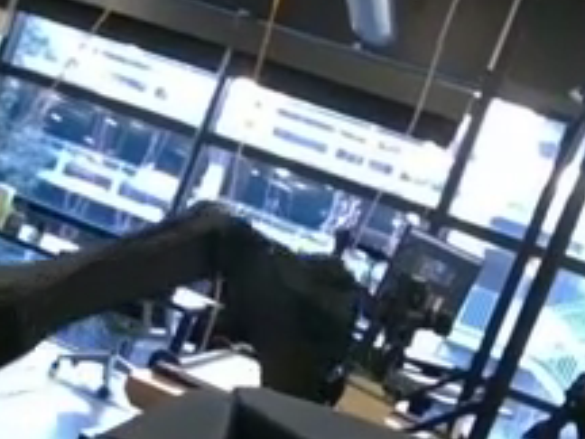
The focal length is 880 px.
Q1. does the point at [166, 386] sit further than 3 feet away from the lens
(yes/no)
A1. yes

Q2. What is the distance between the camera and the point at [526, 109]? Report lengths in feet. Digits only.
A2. 16.2

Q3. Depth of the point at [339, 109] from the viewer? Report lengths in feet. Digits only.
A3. 16.4

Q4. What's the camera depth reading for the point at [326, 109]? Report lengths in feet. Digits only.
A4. 16.4

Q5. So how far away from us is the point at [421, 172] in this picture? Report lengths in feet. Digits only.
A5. 16.2

